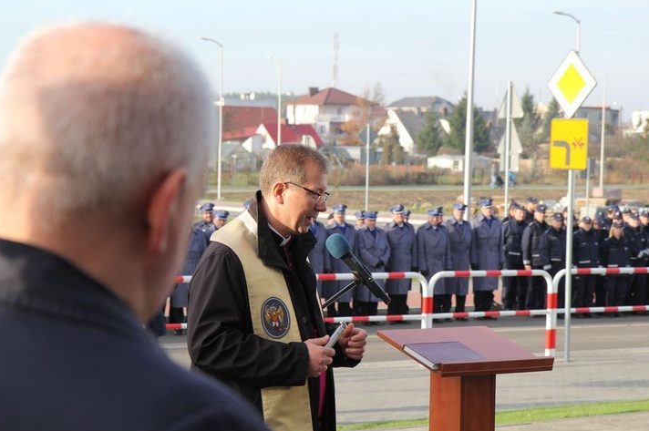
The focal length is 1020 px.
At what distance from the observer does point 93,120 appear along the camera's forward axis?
1201mm

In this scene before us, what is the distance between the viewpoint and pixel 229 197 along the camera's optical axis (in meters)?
52.2

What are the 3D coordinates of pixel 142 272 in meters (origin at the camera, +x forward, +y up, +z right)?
(1.28, -0.07, -0.23)

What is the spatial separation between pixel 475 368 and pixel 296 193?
1.31 m

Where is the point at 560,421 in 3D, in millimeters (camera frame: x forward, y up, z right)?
(8403, -1691, 1934)

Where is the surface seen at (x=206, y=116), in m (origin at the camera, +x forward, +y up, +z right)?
(1.34, 0.13, -0.15)

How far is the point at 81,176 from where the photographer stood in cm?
120

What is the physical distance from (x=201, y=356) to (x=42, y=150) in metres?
2.79

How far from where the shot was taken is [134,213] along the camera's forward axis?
48.5 inches

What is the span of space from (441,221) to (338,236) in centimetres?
1367

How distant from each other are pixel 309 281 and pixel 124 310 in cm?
297

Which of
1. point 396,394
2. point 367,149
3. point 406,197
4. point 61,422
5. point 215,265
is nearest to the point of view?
point 61,422

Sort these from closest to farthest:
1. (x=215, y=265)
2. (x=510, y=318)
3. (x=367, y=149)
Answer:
(x=215, y=265) → (x=510, y=318) → (x=367, y=149)

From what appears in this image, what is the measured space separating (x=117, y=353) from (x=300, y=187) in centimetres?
304

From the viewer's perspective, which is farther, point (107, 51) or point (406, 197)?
point (406, 197)

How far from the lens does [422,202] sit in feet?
172

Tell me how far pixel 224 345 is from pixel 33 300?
8.89ft

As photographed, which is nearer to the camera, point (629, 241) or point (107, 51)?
point (107, 51)

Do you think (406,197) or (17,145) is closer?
(17,145)

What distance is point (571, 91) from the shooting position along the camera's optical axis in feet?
37.0

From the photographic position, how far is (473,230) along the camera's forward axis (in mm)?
18860

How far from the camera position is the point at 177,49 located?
1.33m

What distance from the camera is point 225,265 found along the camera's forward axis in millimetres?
3932
